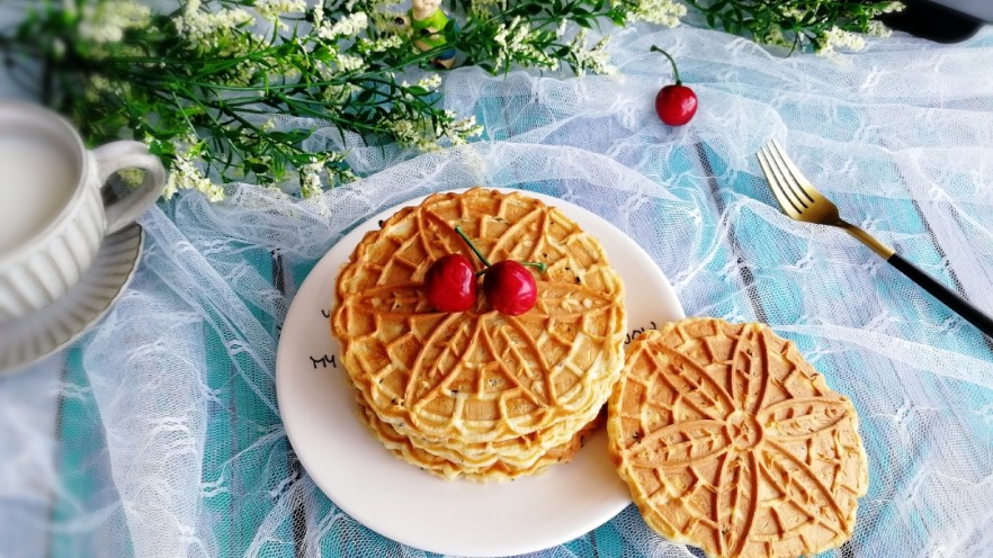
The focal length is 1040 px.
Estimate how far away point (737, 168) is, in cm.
53.0
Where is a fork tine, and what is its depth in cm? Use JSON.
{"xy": [785, 178], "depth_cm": 51.5}
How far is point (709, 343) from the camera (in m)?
0.434
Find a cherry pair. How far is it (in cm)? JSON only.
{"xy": [495, 284], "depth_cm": 38.9}
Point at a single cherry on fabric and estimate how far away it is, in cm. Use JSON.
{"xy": [674, 98], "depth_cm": 52.9}
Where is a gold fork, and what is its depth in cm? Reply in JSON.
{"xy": [826, 214], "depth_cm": 50.6}
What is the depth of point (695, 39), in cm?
56.5
